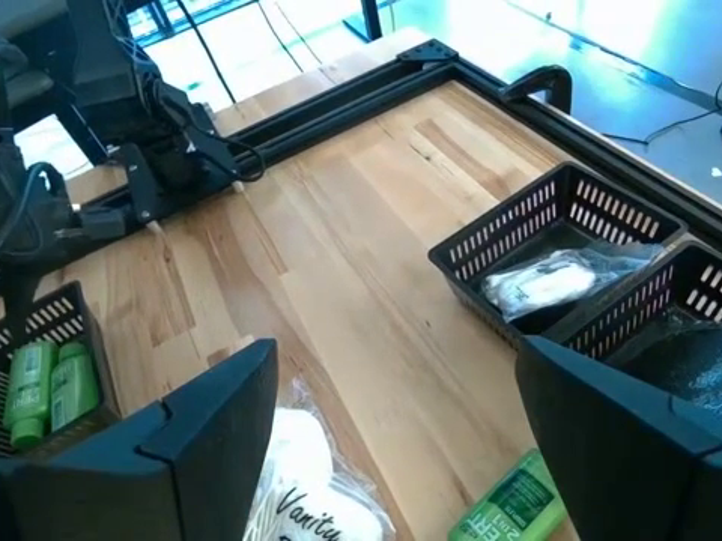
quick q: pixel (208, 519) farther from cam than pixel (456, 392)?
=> No
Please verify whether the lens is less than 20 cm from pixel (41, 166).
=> No
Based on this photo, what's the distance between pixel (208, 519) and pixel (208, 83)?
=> 286.1 cm
